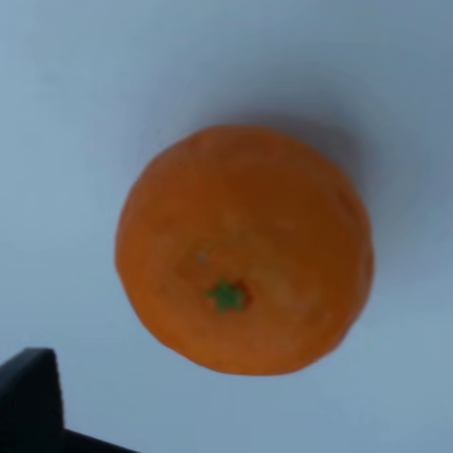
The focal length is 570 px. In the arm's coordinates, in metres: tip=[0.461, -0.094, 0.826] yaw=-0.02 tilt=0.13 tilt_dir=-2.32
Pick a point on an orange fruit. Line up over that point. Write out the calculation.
Orange fruit: pixel (243, 251)
Going straight down, the gripper lands at: (276, 283)
Gap right in the picture ~ -0.009 m
Gap up in the picture ~ 0.008 m
Picture right, in the arm's axes = (cos(yaw), sin(yaw)) = (cos(-0.02), sin(-0.02)) = (1.000, -0.020)
Picture up, in the arm's axes = (-sin(yaw), cos(yaw)) = (0.020, 1.000)
Move = gap right * picture right + gap up * picture up = -0.009 * (1.000, -0.020) + 0.008 * (0.020, 1.000) = (-0.009, 0.008) m
Goal = tip + move = (0.461, -0.094) + (-0.009, 0.008) = (0.452, -0.086) m
Length of the move = sqrt((-0.009)**2 + 0.008**2) = 0.012 m
Lined up to begin with (within 0.02 m)? 0.012 < 0.02, so yes
